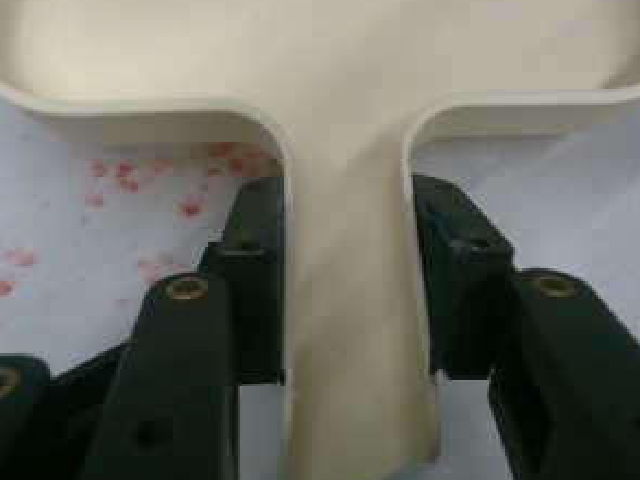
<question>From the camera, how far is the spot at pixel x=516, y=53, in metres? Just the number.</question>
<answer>0.116</answer>
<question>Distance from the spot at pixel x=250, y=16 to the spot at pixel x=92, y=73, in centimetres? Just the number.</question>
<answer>4.2</answer>
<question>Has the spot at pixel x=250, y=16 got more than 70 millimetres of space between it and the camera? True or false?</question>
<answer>true</answer>
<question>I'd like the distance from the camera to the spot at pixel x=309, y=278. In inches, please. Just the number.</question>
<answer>4.0</answer>
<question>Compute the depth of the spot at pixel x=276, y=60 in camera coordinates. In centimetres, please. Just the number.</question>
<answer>11.7</answer>
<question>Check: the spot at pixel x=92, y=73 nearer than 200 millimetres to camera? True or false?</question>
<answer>true</answer>
